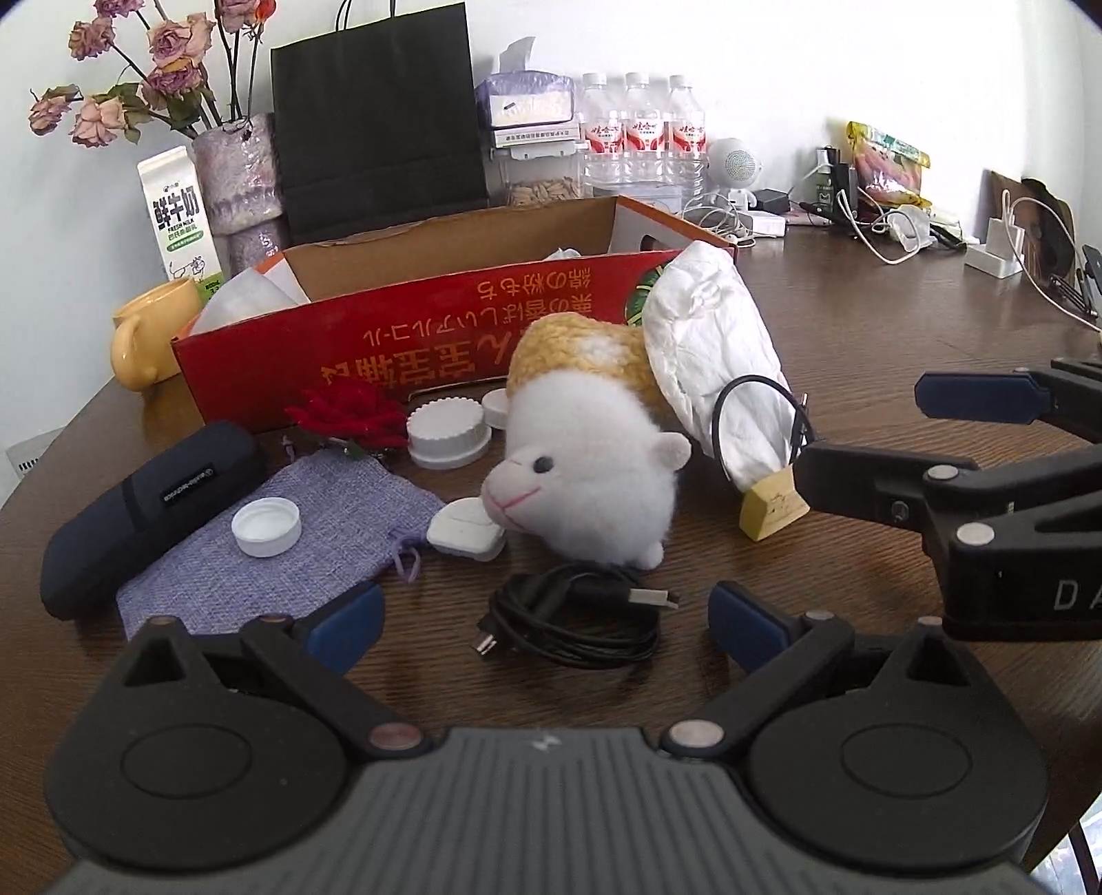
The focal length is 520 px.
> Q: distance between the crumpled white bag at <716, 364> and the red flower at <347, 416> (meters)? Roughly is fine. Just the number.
0.16
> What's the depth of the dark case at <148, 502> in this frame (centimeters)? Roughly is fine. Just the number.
18
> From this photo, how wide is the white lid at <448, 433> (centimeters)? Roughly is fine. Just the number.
4
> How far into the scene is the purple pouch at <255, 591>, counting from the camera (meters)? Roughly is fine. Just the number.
0.16
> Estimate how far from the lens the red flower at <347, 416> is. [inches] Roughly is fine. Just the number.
9
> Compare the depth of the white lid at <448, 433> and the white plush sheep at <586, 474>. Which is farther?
white lid
